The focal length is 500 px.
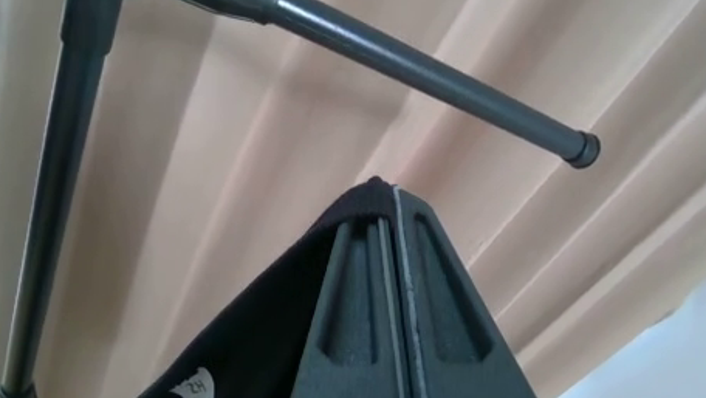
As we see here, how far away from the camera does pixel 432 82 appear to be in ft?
0.889

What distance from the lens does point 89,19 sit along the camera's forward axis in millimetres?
222

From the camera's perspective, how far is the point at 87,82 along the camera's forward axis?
0.789ft

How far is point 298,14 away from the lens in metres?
0.238

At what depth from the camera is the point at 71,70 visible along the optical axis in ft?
0.769
